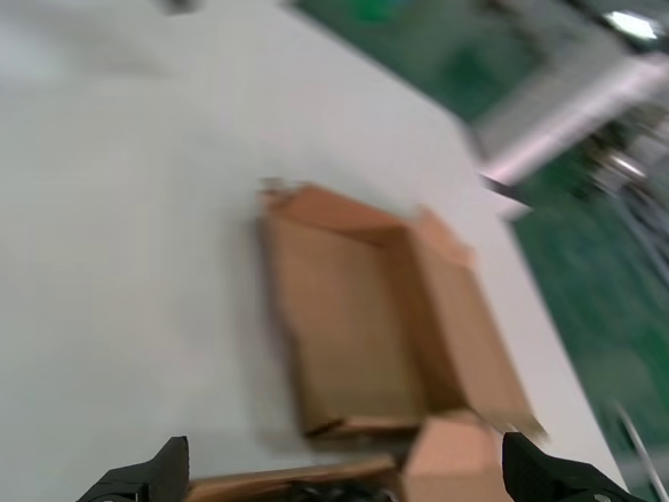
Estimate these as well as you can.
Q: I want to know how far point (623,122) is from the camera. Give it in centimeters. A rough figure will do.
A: roughly 437 centimeters
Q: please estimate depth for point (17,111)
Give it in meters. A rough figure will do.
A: roughly 0.37 meters
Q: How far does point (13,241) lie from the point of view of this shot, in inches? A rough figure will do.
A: roughly 12 inches
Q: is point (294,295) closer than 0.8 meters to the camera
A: yes
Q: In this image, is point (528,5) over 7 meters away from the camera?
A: no
